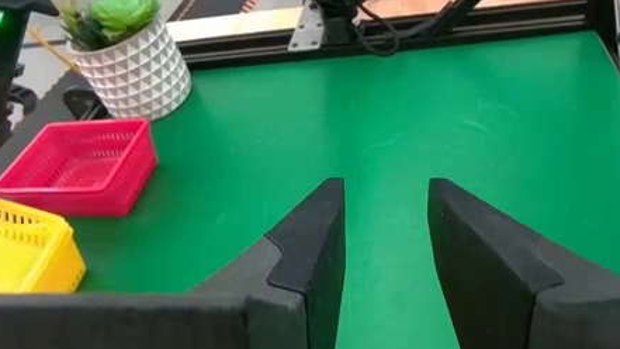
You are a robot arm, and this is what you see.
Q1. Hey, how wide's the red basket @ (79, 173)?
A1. ~16.3 cm

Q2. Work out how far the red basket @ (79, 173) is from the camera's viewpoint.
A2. ~58.2 cm

